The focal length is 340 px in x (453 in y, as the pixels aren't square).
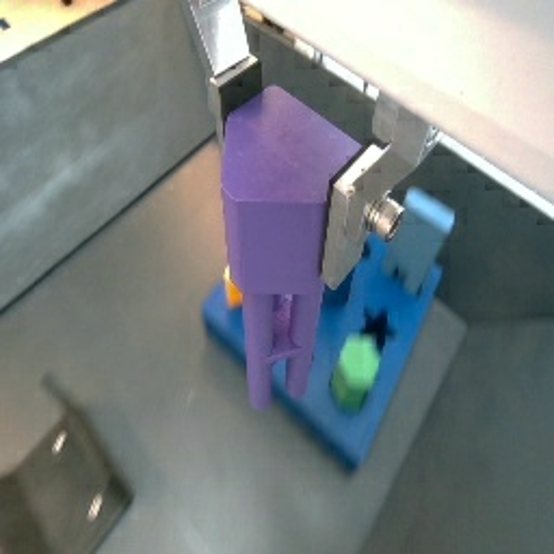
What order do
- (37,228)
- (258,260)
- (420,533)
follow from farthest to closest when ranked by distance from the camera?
(37,228)
(420,533)
(258,260)

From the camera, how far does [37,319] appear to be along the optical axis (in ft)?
1.54

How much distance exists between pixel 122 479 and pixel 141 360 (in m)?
0.11

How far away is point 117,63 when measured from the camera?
1.796 ft

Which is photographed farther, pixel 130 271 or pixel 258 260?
pixel 130 271

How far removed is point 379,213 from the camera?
103 mm

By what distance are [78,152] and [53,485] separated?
355mm

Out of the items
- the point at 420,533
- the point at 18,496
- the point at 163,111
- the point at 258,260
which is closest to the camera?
the point at 258,260

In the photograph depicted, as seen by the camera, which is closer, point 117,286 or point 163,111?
point 117,286

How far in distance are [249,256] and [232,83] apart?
0.187 feet

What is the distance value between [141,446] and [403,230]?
1.190ft

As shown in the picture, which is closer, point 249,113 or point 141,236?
point 249,113

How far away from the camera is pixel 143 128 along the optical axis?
569 mm

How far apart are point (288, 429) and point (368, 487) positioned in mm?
103

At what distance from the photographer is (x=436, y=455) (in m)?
0.37

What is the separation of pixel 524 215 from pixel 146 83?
568mm

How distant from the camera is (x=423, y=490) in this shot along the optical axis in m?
0.35

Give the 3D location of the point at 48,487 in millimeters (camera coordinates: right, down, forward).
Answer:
(-247, 176, 372)

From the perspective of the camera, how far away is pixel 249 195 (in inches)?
4.48

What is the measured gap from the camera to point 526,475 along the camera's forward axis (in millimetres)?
303

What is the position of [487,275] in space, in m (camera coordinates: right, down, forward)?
(0.277, -0.001, 0.427)

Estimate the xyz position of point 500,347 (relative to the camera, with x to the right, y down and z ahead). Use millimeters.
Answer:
(283, 65, 411)

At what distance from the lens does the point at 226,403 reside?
0.42m
